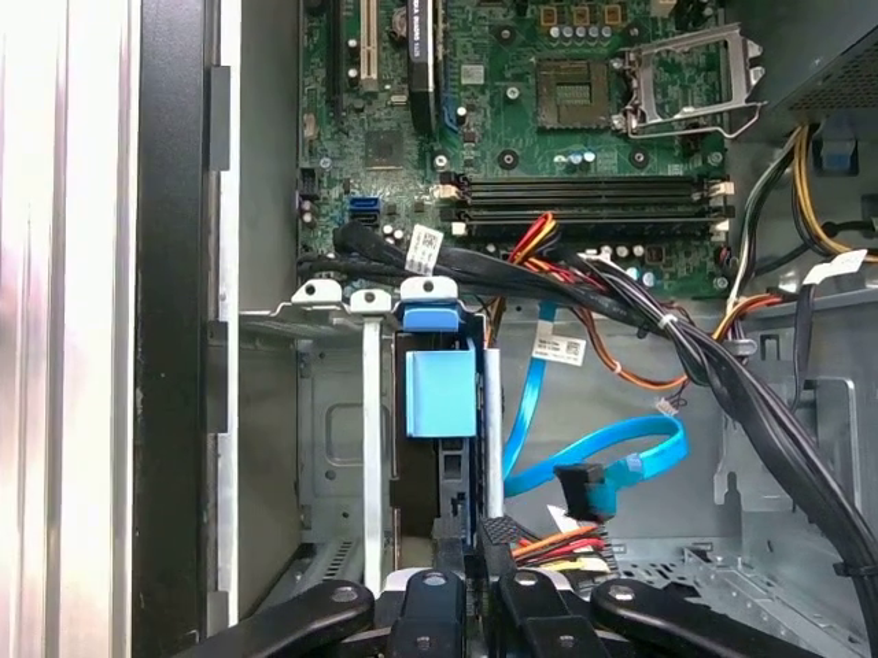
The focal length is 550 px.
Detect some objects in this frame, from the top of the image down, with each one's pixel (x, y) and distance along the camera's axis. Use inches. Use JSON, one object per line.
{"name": "green motherboard", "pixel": [531, 89], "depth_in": 12.4}
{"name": "metal CPU socket bracket", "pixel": [641, 118], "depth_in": 12.1}
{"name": "black RAM slot", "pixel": [635, 181], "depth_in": 12.0}
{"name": "black RAM slot", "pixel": [689, 191], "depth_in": 11.8}
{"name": "black cable bundle", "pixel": [805, 300], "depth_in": 9.2}
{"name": "black cable bundle", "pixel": [781, 442], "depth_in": 7.8}

